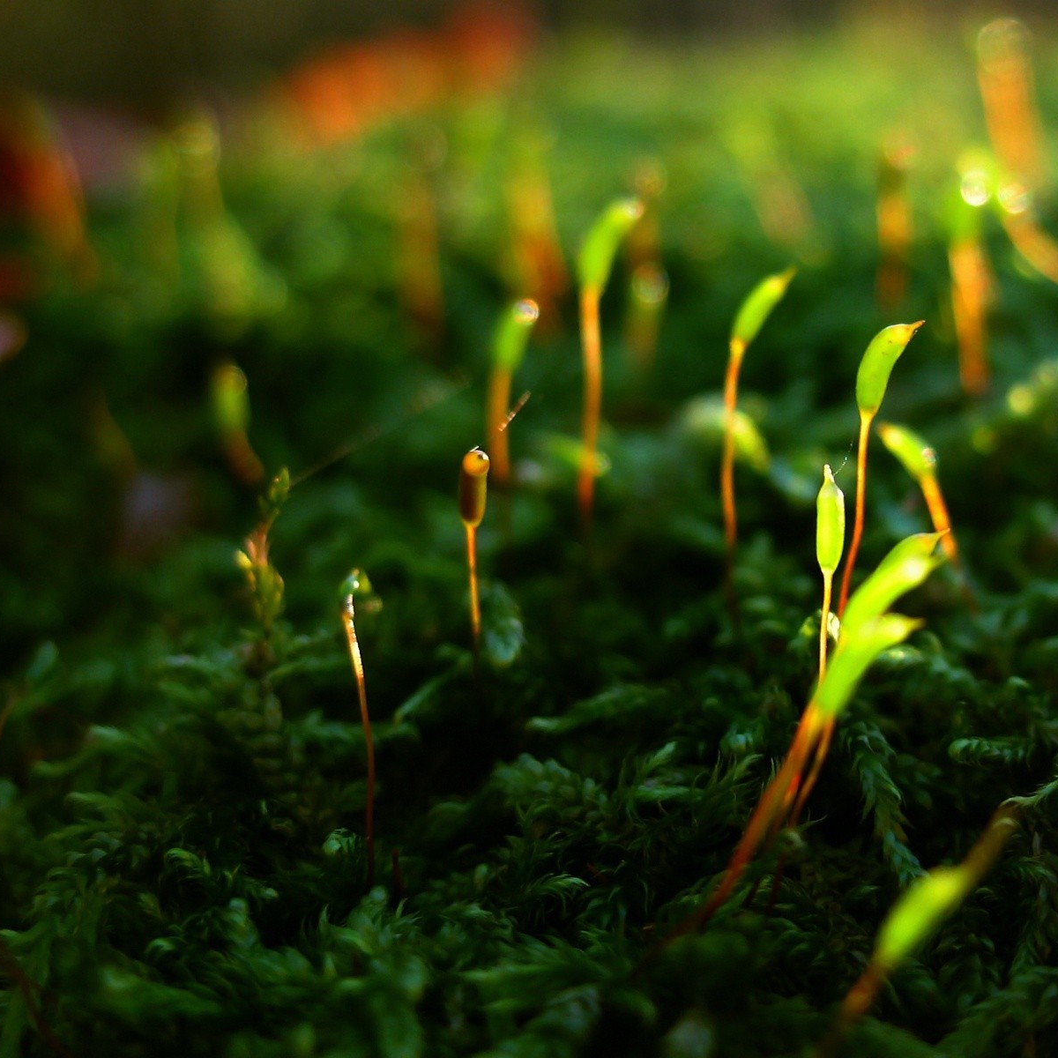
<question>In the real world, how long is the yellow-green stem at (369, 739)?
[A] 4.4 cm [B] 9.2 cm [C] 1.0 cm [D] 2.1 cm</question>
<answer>[C] 1.0 cm</answer>
